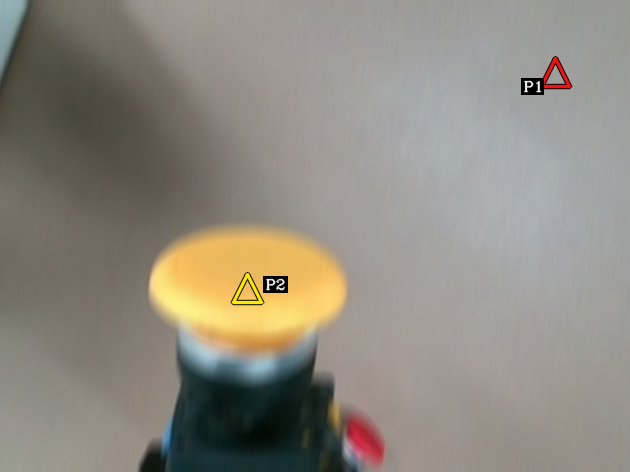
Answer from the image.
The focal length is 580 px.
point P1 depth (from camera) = 40.0 centimeters.
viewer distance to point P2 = 10.9 centimeters.
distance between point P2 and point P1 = 35.8 centimeters.
